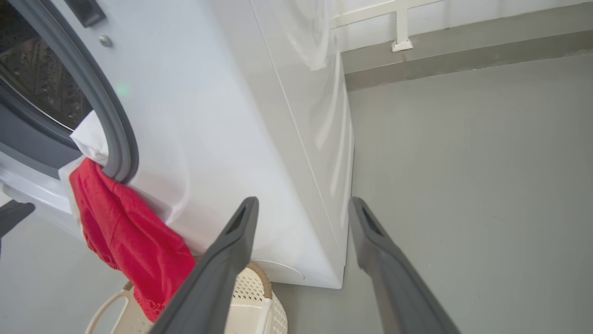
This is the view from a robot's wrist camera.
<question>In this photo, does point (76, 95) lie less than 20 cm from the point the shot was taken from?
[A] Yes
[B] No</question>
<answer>B</answer>
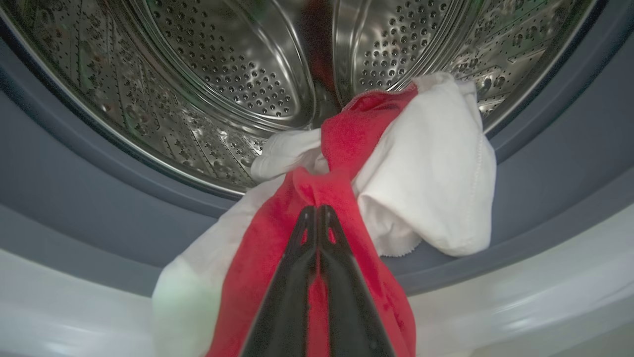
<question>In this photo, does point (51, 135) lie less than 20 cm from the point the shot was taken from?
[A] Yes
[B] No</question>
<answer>A</answer>
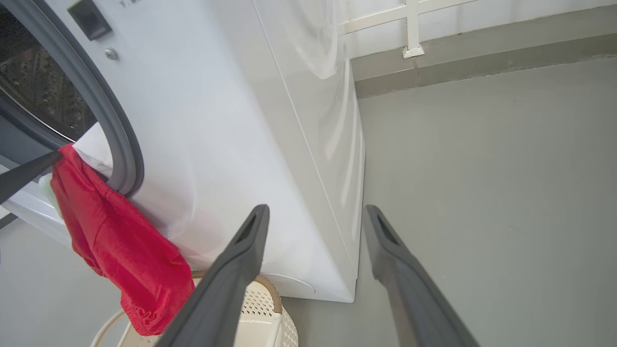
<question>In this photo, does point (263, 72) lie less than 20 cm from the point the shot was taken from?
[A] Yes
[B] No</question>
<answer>A</answer>
